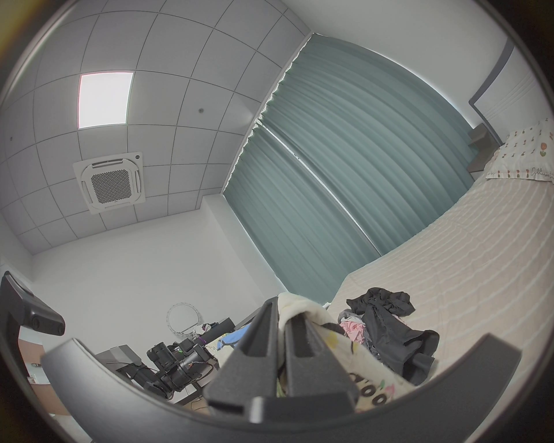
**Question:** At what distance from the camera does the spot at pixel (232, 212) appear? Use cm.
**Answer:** That's 298.3 cm.

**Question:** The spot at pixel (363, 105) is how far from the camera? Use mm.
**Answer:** About 1183 mm from the camera.

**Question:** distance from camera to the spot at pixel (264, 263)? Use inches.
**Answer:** Close to 104.4 in.

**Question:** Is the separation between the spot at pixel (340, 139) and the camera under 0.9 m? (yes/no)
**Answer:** No.

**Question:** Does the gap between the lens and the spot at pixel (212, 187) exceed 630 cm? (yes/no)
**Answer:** No.

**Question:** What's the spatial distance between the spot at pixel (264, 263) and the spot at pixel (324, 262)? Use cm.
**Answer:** Roughly 114.0 cm.

